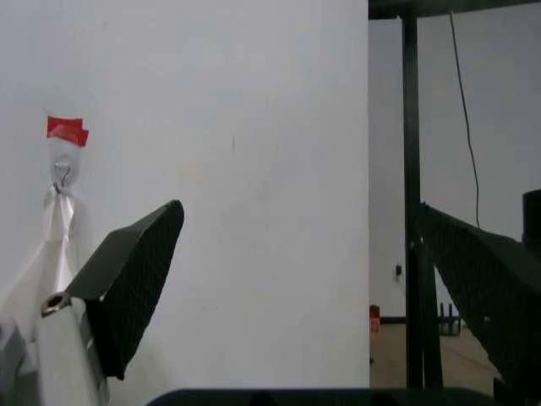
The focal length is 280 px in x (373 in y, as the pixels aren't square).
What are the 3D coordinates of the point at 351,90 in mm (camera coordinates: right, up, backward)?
(155, 159, -506)

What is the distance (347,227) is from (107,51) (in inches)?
18.21

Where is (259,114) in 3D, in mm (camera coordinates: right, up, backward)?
(-13, 119, -479)

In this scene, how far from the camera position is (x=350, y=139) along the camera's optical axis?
0.499m

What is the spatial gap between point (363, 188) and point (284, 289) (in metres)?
0.197

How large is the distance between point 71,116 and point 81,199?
0.102m

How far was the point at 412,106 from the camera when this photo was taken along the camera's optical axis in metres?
0.901

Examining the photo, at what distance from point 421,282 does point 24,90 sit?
933 millimetres

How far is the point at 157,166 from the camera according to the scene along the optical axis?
44.8cm

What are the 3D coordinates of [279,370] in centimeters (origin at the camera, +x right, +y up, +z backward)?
(1.9, -20.4, -45.0)

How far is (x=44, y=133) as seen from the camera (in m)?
0.426

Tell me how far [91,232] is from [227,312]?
0.233 metres

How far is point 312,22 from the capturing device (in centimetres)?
50.6

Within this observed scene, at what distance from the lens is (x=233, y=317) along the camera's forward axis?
446 millimetres

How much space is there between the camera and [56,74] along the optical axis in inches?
17.14

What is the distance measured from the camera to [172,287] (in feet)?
1.432

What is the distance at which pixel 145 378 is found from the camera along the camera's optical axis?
42.0 centimetres

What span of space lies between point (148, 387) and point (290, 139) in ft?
1.241
